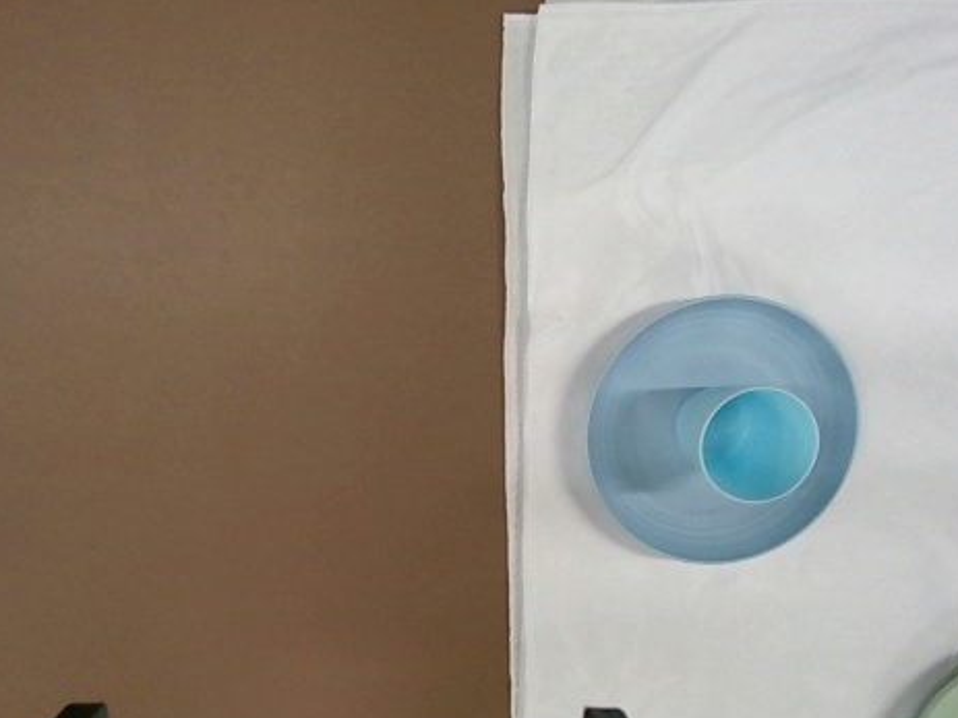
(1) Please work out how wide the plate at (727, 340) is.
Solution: approximately 7.8 inches
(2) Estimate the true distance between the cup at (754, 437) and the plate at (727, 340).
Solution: approximately 3.0 inches
